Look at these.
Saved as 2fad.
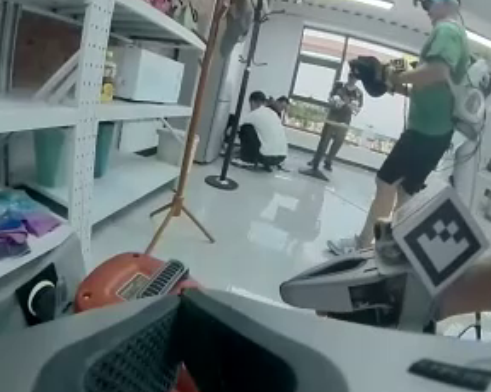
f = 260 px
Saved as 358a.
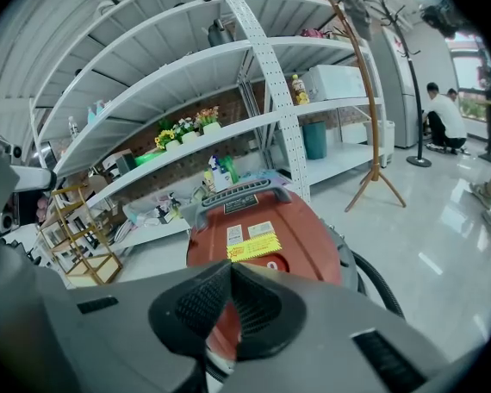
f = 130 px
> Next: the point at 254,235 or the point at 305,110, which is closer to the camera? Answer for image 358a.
the point at 254,235
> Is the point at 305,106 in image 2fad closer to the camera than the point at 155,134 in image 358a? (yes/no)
no
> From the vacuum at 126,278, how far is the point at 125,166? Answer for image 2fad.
~4.3 feet
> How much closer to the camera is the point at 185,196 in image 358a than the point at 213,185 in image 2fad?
2.6 feet
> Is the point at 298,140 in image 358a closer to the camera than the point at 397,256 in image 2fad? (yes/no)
no
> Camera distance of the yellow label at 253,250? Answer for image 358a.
~0.5 feet
